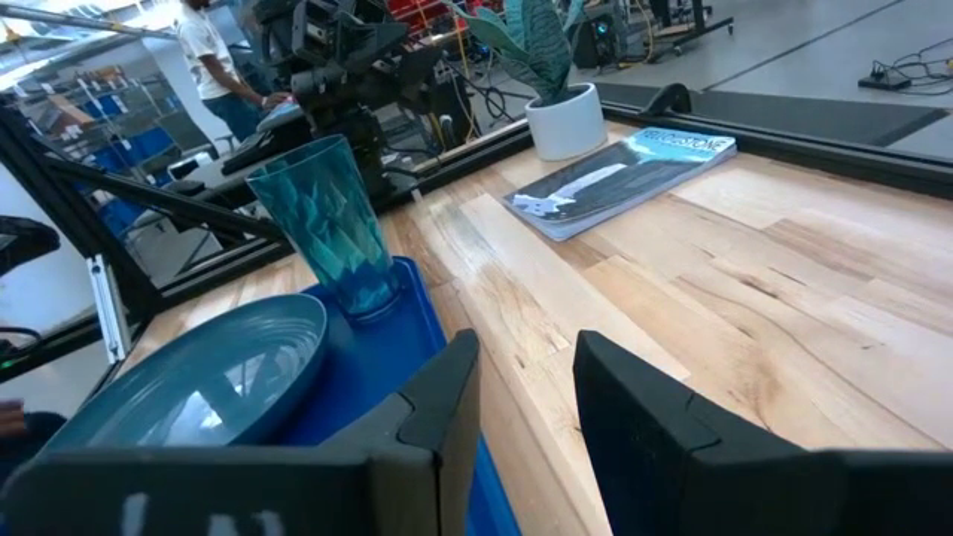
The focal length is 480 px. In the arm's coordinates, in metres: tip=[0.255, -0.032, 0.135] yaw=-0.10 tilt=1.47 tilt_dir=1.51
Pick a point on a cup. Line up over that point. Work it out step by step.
Cup: at (331, 224)
Spot straight below the gripper: below the image
Error right in the image ≈ -0.153 m
Error up in the image ≈ 0.279 m
Image right, in the arm's axes = (cos(yaw), sin(yaw)) = (cos(-0.10), sin(-0.10)) = (0.995, -0.100)
Image up, in the arm's axes = (-sin(yaw), cos(yaw)) = (0.100, 0.995)
Move = error right × image right + error up × image up = -0.153 × (0.995, -0.100) + 0.279 × (0.100, 0.995) = (-0.124, 0.293) m
Target = tip + move = (0.255, -0.032) + (-0.124, 0.293) = (0.131, 0.261) m
Length of the move = √((-0.124)² + 0.293²) = 0.318 m
Already lined up (within 0.02 m)? 0.318 ≥ 0.02, so no
